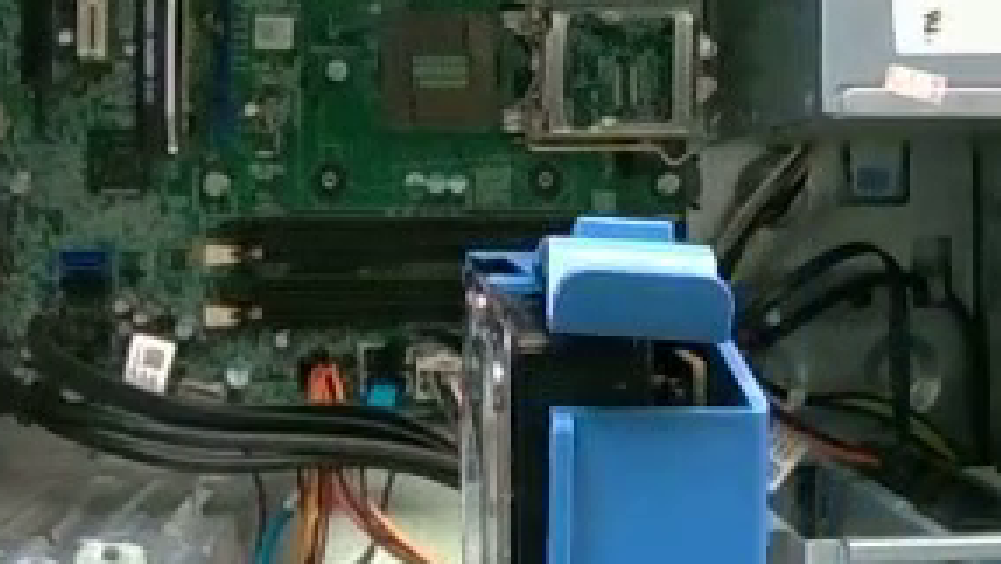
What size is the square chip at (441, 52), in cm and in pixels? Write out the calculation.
Real size ~ 4.0 cm
Edges: (441, 12), (441, 127)
Apparent size = 127 - 12 = 115 px
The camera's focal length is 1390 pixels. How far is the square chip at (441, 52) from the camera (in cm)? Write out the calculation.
Depth = focal length * real size / apparent size = 1390 * 4.0 / 115 = 48.3 cm
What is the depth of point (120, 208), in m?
0.472
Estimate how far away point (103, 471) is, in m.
0.468
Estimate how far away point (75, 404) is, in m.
0.407
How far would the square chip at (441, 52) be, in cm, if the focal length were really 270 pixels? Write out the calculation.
Depth = focal length * real size / apparent size = 270 * 4.0 / 115 = 9.4 cm
